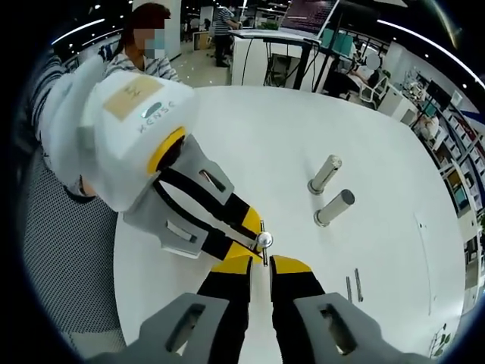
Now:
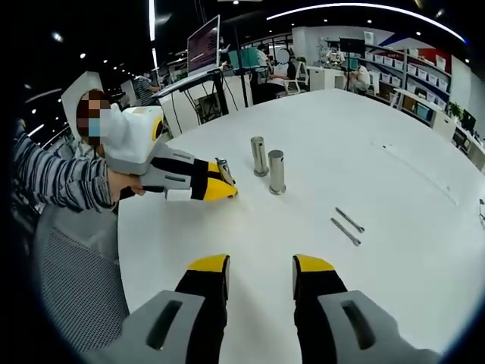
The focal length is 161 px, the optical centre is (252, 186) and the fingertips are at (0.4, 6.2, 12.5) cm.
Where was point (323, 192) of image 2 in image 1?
[355, 246]
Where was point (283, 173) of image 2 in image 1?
[338, 213]
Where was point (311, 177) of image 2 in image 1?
[354, 223]
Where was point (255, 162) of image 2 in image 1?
[316, 176]
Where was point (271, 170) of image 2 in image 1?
[330, 202]
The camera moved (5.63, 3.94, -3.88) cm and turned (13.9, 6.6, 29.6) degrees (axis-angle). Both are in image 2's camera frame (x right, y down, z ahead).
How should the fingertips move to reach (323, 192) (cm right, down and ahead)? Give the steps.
Same point in image 1: (355, 246)
Lens distortion: too large to triangulate
Estimated depth ≈ 22.2 cm
Right of the camera ≈ 10.5 cm
Down from the camera ≈ 1.0 cm
Offset = (right, down, depth) − fingertips = (10.5, 1.0, 22.2) − (0.4, 6.2, 12.5) = (10.1, -5.2, 9.7) cm
Between the fingers? no
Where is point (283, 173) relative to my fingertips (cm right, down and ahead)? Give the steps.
Same point in image 1: (338, 213)
Lens distortion: too large to triangulate
Estimated depth ≈ 21.3 cm
Right of the camera = (x − centre x) × depth ÷ focal length = (283 − 252) × 21.3 ÷ 161 = 4.1 cm
Down from the camera = (y − centre y) × depth ÷ focal length = (173 − 186) × 21.3 ÷ 161 = -1.7 cm
Offset = (right, down, depth) − fingertips = (4.1, -1.7, 21.3) − (0.4, 6.2, 12.5) = (3.7, -7.9, 8.8) cm
Between the fingers? no
